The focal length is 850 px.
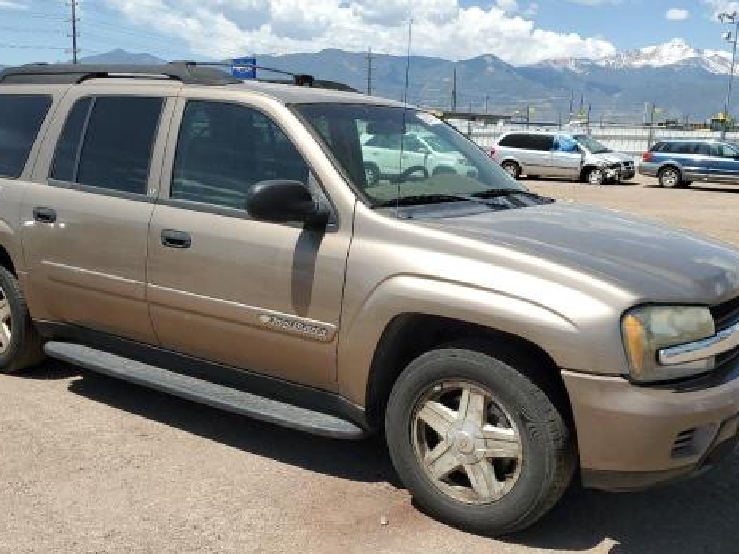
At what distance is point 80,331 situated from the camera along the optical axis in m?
4.94

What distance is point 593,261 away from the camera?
3.36 meters

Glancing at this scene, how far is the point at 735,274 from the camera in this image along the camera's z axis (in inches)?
144

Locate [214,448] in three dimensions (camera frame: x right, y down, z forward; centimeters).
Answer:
(-82, 90, 444)

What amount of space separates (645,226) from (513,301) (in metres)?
1.30

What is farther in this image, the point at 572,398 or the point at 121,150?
the point at 121,150

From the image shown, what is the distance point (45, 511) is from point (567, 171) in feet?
86.4

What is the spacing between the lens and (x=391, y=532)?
357 centimetres

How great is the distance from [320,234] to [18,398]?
2.55 meters

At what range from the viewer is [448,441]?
11.6ft

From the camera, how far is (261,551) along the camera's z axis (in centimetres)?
337

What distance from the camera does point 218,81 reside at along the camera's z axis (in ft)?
14.6

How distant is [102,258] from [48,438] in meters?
1.01

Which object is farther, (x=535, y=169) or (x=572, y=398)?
(x=535, y=169)

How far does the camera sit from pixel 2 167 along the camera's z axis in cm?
530

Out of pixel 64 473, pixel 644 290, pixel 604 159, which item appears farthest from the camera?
pixel 604 159

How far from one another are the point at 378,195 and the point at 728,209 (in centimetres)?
1799

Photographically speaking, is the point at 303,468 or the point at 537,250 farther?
the point at 303,468

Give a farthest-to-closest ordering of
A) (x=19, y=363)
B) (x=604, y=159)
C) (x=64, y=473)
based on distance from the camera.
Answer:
(x=604, y=159)
(x=19, y=363)
(x=64, y=473)

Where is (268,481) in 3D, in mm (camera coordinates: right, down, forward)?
(-487, 986, 4045)

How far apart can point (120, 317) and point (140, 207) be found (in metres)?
0.63

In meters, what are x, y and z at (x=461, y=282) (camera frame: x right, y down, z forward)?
(0.37, 0.02, 3.40)

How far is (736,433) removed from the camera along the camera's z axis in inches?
133
